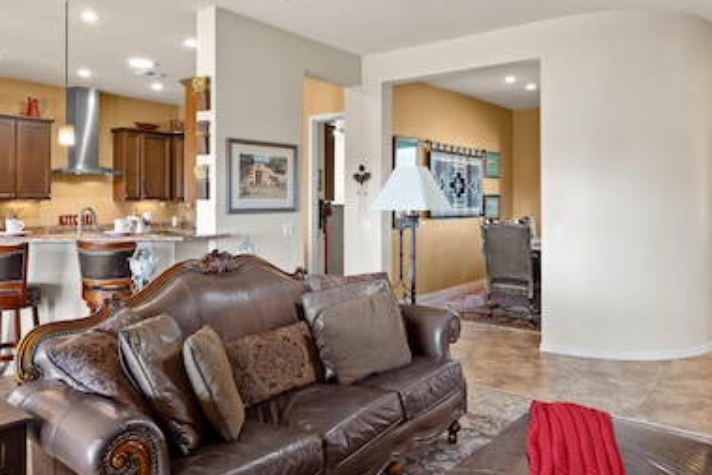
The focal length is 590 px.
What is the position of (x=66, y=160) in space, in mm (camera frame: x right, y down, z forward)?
(-4064, -1093, 8260)

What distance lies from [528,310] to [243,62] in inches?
157

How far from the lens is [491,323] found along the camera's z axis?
6324 millimetres

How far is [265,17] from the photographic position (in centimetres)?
489

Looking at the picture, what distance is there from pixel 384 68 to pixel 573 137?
2128 millimetres

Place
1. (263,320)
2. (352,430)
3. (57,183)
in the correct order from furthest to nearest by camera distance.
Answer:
1. (57,183)
2. (263,320)
3. (352,430)

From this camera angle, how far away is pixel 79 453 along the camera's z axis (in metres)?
1.77

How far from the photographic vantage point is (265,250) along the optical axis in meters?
5.20

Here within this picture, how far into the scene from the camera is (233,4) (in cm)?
456

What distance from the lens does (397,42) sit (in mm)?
5736

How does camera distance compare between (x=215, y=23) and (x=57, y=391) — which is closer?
(x=57, y=391)

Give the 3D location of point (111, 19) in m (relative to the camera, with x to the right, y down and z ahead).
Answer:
(-2.14, -1.91, 5.08)

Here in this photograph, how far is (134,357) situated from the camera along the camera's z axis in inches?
84.1

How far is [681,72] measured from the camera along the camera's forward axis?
4926mm

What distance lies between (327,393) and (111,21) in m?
4.11

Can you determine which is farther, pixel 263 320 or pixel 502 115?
pixel 502 115

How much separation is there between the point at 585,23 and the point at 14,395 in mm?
4878

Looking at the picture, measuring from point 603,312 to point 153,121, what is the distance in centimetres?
739

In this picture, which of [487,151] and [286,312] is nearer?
[286,312]

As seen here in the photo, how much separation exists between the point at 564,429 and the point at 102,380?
1.63 m

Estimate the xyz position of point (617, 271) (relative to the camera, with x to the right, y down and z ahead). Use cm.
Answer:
(222, 28, 506)

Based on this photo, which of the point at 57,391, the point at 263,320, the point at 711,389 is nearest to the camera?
the point at 57,391

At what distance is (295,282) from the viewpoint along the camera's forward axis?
3235 mm
